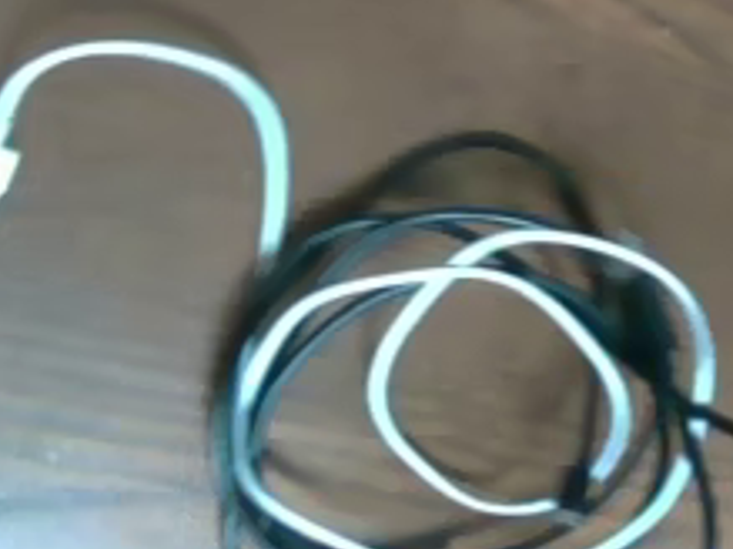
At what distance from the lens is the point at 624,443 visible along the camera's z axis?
0.41 m

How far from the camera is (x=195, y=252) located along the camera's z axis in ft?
1.14

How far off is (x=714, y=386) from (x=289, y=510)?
0.18 meters

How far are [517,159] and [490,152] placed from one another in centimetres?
1.1

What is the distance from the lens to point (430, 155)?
37.5 centimetres

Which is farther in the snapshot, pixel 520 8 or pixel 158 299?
pixel 520 8

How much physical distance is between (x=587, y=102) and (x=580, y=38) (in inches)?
0.89

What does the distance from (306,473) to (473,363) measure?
7.1 centimetres

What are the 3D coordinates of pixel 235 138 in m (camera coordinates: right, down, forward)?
(-0.041, -0.042, 0.352)

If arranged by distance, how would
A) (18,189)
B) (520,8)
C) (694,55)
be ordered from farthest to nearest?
(694,55) > (520,8) > (18,189)

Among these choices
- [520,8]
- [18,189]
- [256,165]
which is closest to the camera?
[18,189]

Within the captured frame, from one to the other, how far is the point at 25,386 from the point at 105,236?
5.1cm

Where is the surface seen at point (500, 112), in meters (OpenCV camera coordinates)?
(0.048, -0.057, 0.384)

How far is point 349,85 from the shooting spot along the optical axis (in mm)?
365

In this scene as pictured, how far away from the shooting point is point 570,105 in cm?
39.3

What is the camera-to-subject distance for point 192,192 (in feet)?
1.14

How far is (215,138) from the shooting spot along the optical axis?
0.35 metres

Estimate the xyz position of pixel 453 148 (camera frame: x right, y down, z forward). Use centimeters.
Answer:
(3.1, -4.3, 37.8)

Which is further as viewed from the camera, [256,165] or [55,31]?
[256,165]

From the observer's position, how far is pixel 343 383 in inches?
14.42

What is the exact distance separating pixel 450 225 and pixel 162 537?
0.14 meters

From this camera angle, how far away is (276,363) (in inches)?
14.11

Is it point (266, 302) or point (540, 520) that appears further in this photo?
point (540, 520)
